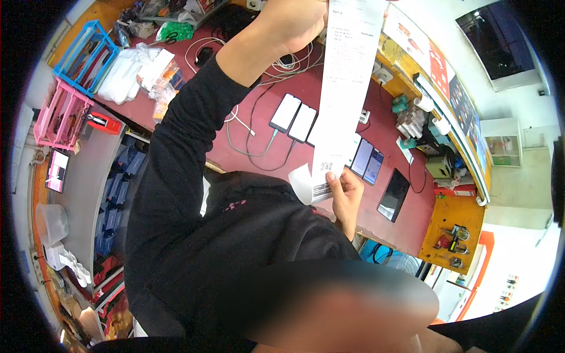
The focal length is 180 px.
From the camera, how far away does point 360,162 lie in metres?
0.775

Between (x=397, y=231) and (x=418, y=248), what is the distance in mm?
299

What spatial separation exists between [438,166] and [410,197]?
0.948 ft

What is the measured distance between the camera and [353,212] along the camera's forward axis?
1.068 feet

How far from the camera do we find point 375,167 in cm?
79.9

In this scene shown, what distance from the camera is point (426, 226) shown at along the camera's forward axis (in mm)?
930

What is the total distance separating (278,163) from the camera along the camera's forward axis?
0.678 meters

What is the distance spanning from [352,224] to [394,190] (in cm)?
68.7

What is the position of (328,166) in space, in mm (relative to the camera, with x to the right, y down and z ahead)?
(66, -26, 306)

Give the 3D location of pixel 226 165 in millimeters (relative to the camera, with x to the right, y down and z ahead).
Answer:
(-232, -62, 640)

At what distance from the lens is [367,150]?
2.578 feet

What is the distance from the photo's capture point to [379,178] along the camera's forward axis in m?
0.815

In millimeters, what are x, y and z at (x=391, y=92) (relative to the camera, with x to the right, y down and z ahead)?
(586, -513, 821)

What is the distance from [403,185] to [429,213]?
365 mm

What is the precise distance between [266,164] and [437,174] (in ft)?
3.467

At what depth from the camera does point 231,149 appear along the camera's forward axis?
64.2 centimetres

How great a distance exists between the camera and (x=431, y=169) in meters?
0.894
